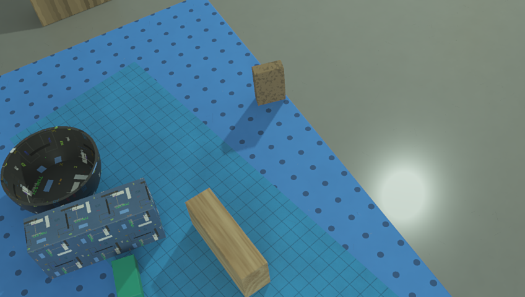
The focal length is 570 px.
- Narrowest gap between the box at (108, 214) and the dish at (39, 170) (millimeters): 20
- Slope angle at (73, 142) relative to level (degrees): 75
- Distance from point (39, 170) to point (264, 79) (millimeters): 351
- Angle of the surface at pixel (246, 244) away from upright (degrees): 90
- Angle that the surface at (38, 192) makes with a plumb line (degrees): 90
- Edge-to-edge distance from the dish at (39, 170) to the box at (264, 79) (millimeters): 241
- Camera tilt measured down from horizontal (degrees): 53
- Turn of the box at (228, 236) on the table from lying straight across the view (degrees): 55
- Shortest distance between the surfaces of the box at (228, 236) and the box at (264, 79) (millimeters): 191
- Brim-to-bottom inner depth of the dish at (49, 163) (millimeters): 55
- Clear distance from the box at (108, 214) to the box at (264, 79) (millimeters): 223
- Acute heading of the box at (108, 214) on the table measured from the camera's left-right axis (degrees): 21
